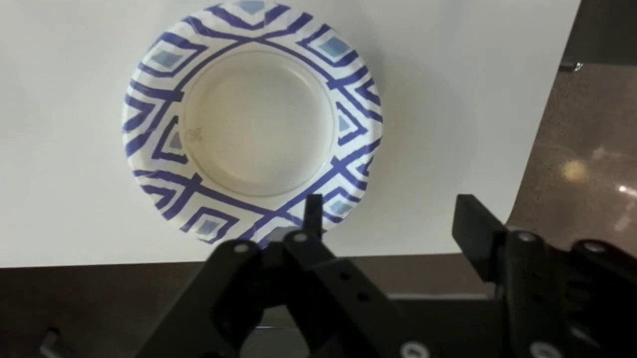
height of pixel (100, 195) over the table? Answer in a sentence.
Its height is 0.0 centimetres.
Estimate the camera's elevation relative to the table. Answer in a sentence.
It's 25.3 centimetres up.
